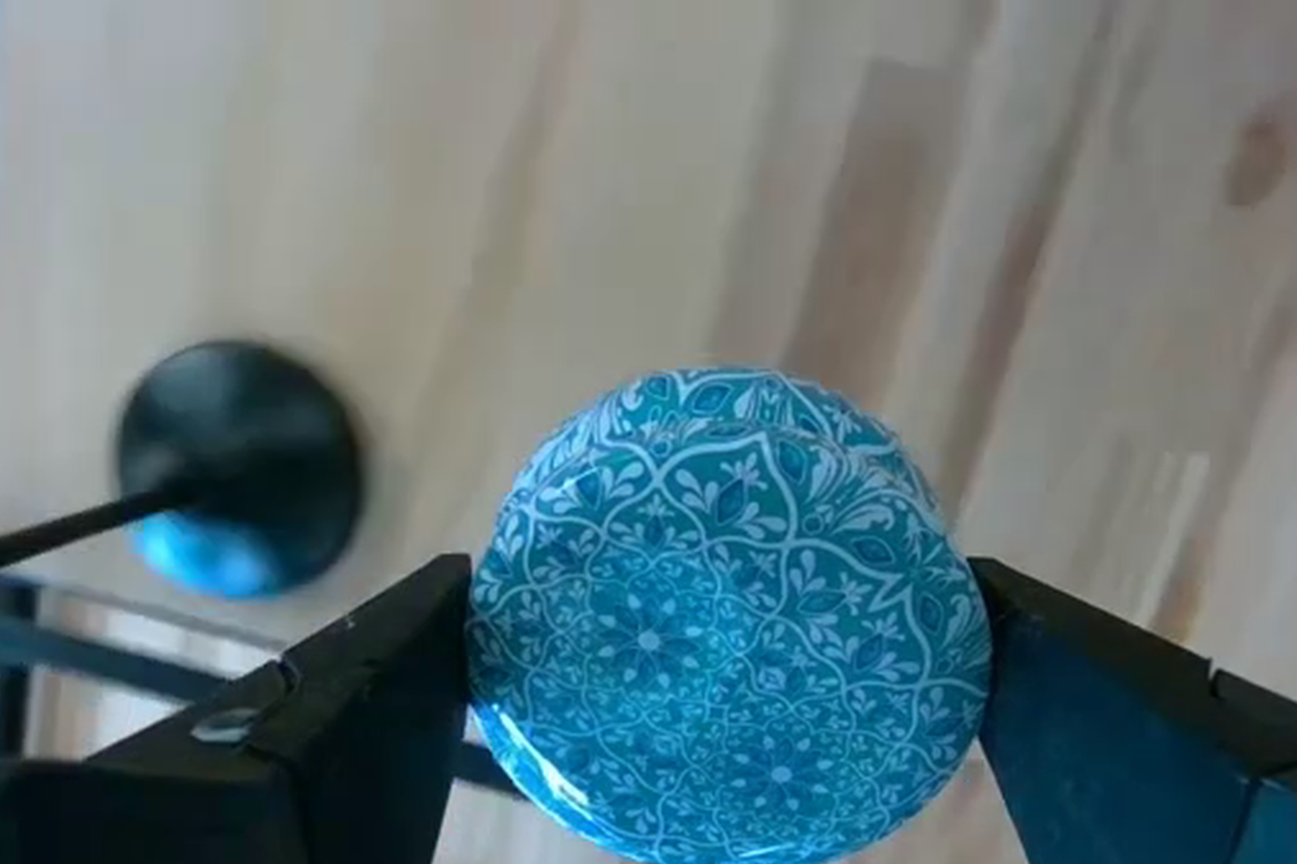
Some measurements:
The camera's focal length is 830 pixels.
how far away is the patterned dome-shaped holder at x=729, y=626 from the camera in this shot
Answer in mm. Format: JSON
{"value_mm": 92}
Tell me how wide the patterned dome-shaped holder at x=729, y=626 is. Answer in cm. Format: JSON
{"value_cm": 6}
